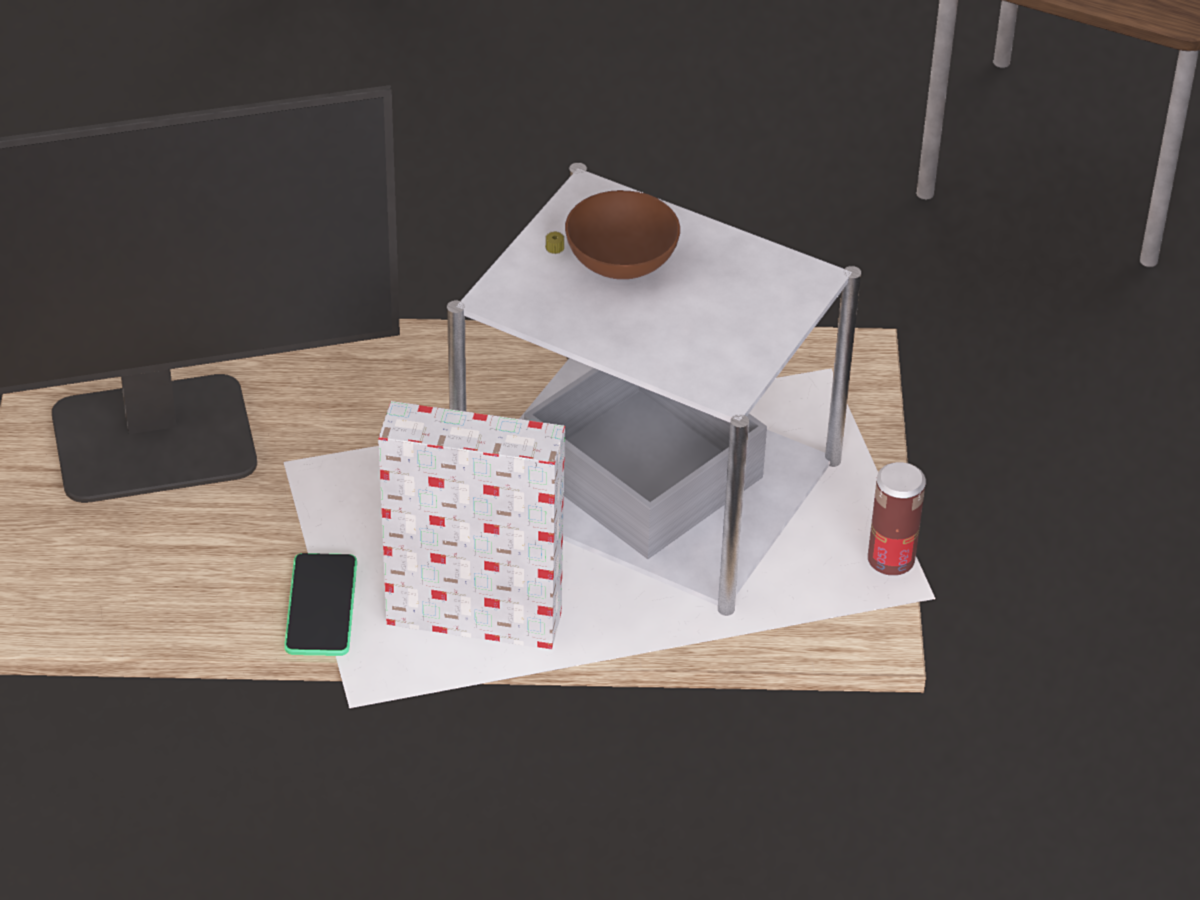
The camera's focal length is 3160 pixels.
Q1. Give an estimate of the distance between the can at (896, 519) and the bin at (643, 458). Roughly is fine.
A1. 0.3m

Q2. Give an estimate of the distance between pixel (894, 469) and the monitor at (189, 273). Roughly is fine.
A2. 0.8m

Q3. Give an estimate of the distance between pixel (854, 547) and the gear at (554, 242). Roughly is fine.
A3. 0.5m

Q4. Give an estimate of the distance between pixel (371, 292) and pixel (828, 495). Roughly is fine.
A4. 0.6m

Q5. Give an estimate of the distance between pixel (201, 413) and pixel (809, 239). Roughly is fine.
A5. 1.7m

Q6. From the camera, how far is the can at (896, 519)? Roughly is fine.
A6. 3.4m

